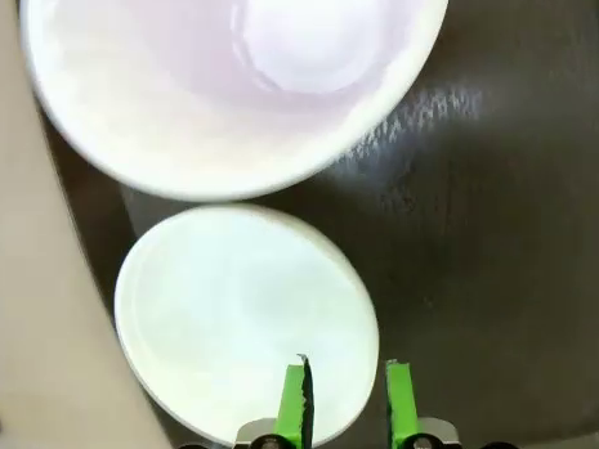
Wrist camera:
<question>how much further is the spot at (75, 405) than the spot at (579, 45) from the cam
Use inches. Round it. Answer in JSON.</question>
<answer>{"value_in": 6}</answer>
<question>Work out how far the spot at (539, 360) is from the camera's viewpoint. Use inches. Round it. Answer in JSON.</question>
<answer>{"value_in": 8}</answer>
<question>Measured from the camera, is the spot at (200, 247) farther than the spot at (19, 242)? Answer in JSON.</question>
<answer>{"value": false}</answer>
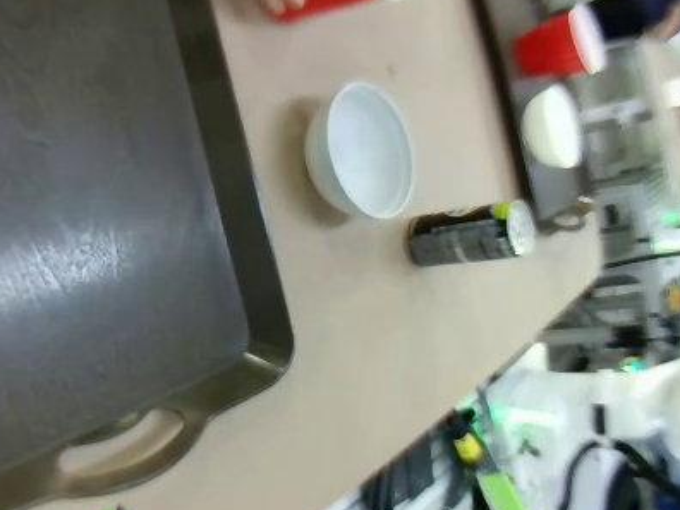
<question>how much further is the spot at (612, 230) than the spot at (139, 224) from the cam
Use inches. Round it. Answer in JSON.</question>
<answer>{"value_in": 90}</answer>
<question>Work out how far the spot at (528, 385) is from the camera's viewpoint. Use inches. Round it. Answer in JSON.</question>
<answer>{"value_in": 41}</answer>
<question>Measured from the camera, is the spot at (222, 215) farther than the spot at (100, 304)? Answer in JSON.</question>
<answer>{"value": true}</answer>
